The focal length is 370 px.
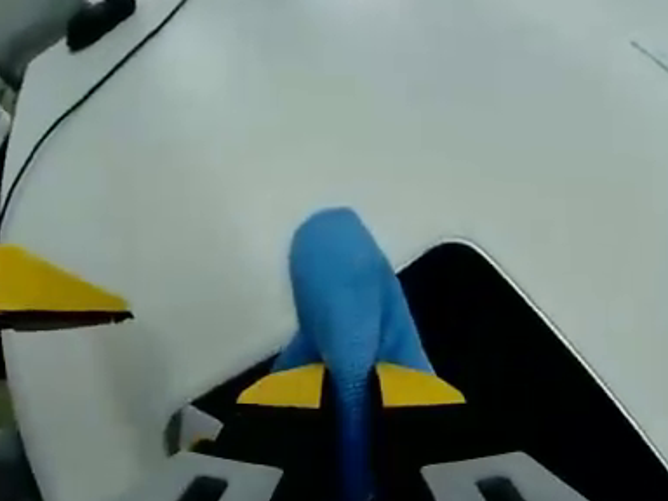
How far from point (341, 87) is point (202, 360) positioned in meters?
0.18

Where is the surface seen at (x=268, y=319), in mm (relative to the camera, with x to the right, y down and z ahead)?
(-27, 29, 152)

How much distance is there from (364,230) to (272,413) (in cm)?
8.1

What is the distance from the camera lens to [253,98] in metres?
0.22

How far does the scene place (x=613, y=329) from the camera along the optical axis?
0.13 m

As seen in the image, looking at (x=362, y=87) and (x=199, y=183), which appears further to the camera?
(x=362, y=87)

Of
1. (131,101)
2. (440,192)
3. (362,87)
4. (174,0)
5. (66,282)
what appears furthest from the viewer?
(174,0)

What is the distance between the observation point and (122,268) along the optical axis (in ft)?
0.56

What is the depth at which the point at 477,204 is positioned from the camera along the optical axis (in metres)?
0.17

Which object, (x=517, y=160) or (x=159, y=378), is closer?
(x=159, y=378)

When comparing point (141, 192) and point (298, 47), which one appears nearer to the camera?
point (141, 192)

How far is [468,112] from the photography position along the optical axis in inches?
7.75

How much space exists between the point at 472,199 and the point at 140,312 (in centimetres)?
17.0

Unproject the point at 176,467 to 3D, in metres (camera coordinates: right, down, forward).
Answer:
(-0.030, 0.044, 0.059)

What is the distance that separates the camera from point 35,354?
0.492 feet

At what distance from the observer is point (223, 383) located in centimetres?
13.7

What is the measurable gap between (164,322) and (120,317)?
0.05 metres

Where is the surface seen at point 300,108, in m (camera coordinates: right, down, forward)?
(-0.020, -0.085, 0.209)

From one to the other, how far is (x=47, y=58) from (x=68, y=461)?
1.530ft

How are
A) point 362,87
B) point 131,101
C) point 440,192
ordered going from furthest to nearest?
point 131,101, point 362,87, point 440,192

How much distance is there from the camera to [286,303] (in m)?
0.15

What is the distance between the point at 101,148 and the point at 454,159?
0.758ft

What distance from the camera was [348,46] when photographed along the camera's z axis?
0.24 meters
